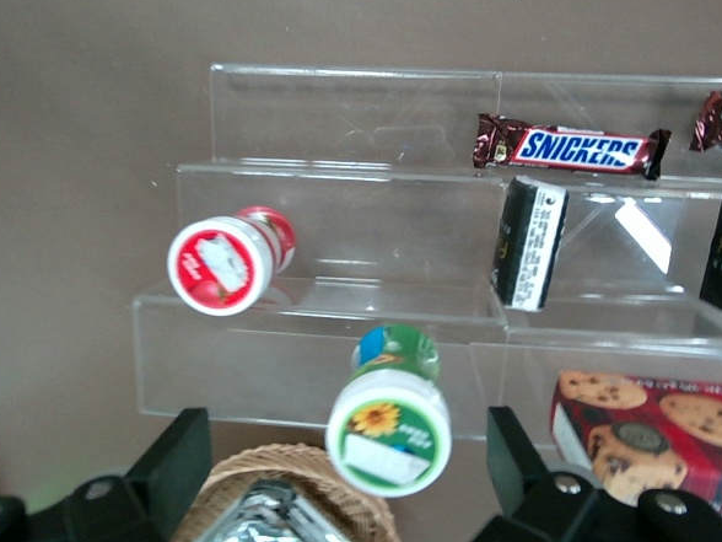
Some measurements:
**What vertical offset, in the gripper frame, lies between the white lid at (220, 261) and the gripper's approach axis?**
3.3 cm up

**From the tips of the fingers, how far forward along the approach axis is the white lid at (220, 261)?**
About 11.0 cm

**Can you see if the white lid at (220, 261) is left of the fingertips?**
Yep

